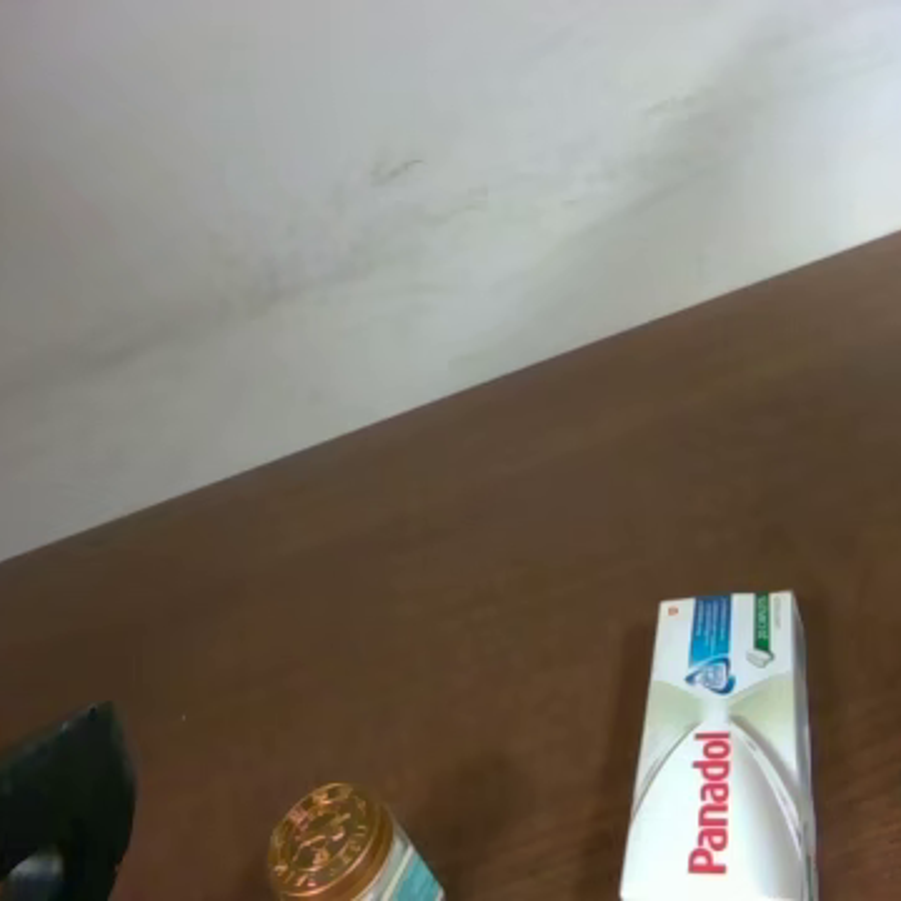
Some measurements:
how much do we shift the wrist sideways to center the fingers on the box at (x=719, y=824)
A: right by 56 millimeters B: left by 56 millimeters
A
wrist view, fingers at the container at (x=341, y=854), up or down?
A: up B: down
B
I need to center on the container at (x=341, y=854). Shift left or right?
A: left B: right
A
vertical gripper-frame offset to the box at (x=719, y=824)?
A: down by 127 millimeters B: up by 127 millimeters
A
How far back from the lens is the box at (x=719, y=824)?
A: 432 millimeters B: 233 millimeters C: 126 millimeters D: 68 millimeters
B
